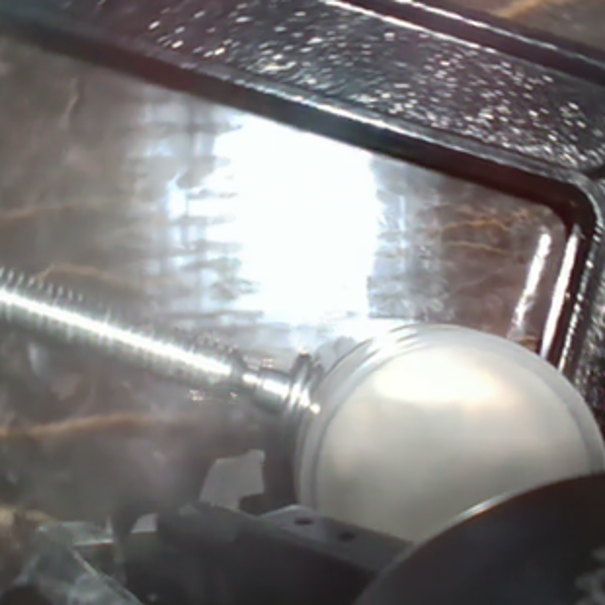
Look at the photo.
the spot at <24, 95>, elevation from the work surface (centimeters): 0.0
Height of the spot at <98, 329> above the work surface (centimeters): 1.7
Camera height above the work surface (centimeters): 26.8
